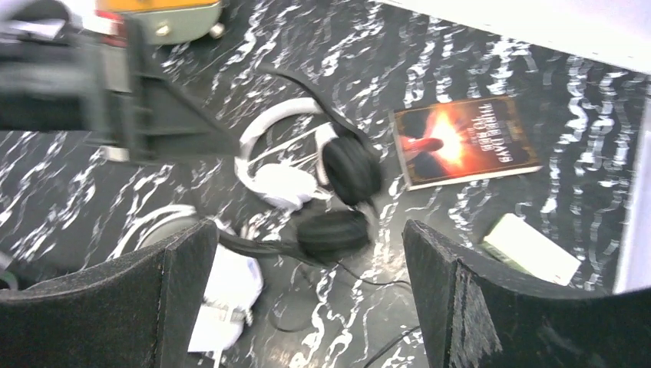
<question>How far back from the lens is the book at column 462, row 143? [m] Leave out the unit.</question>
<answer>0.544</answer>
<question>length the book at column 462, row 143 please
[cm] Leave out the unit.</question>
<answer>21.0</answer>
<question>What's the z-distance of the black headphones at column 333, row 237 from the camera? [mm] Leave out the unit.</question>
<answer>270</answer>
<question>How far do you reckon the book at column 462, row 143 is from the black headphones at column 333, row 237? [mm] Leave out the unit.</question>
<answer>367</answer>
